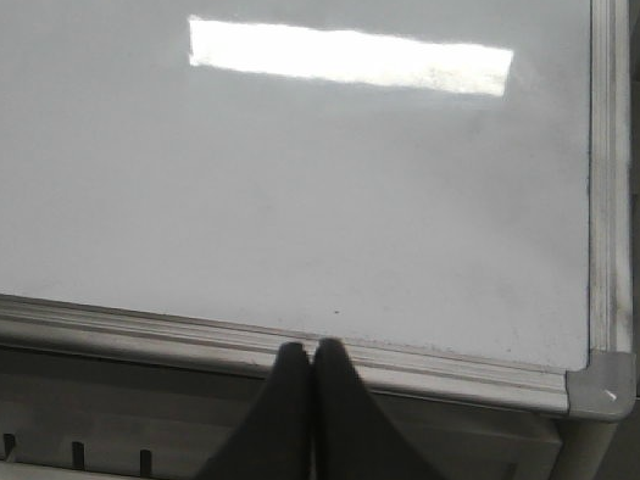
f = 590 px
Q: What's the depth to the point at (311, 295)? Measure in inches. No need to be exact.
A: 11 inches
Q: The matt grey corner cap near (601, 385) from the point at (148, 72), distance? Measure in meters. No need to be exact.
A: 0.26 meters
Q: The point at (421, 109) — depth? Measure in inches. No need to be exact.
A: 12 inches
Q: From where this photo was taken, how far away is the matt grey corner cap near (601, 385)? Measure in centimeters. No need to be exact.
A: 27 centimeters
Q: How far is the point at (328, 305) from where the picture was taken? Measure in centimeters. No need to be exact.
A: 28 centimeters
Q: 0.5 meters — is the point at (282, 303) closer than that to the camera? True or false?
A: true
